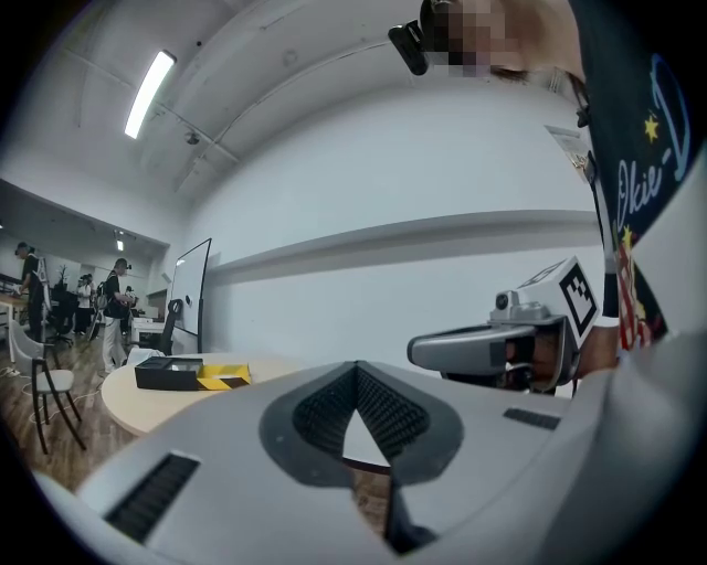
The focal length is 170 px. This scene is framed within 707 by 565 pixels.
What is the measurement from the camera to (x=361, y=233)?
0.895 m

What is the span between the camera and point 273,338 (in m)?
1.138

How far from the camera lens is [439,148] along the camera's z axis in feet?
2.528

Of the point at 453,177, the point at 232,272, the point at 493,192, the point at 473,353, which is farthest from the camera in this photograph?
the point at 232,272

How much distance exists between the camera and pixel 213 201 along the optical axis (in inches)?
70.71

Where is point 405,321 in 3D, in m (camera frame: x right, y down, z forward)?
(0.268, 0.208, 0.832)

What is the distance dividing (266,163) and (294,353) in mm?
1837

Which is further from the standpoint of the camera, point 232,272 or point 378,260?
point 232,272

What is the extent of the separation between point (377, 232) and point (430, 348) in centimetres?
83.5

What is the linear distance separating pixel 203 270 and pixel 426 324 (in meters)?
1.821

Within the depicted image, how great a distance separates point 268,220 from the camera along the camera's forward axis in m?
1.166

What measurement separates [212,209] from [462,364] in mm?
2781

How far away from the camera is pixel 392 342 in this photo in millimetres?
837

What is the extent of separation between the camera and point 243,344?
4.124 ft

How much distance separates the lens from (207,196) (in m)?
1.986

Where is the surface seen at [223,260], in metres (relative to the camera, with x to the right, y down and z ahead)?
(-1.226, -0.196, 1.326)

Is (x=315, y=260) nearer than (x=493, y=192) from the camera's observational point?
No
